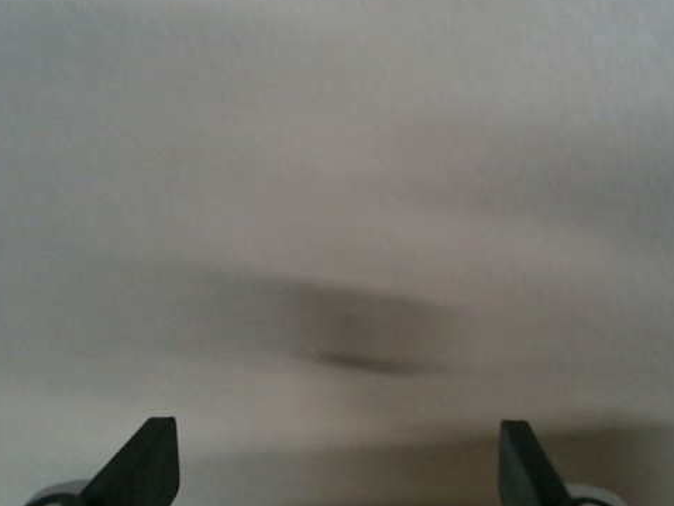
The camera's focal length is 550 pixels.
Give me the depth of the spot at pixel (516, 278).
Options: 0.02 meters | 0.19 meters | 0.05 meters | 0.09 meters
0.19 meters
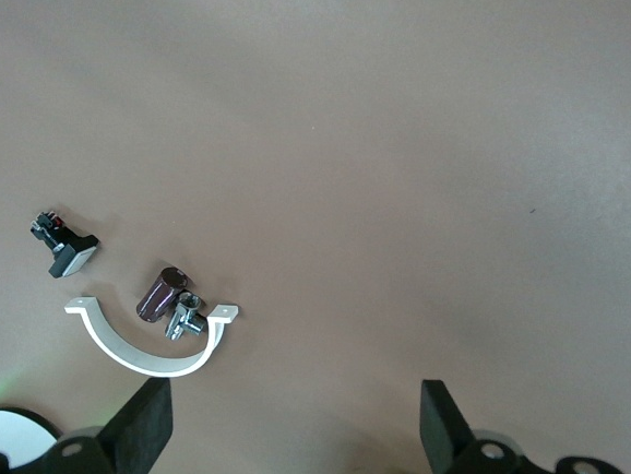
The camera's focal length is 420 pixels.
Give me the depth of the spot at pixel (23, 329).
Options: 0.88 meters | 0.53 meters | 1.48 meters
0.53 meters
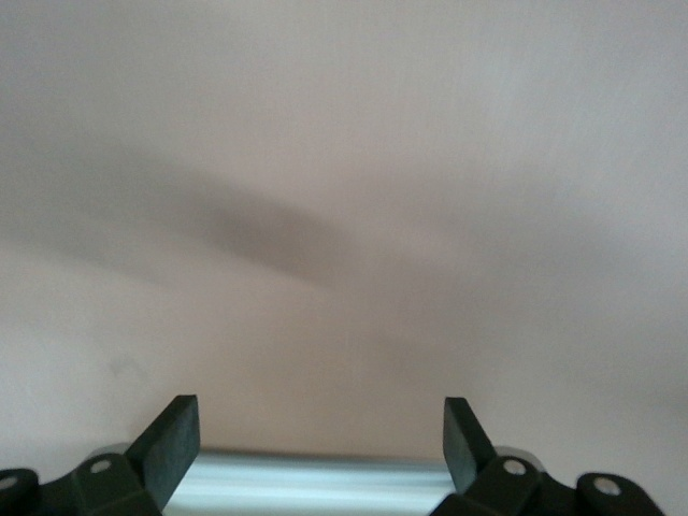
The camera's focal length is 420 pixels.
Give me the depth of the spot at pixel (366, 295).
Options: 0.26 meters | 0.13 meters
0.26 meters
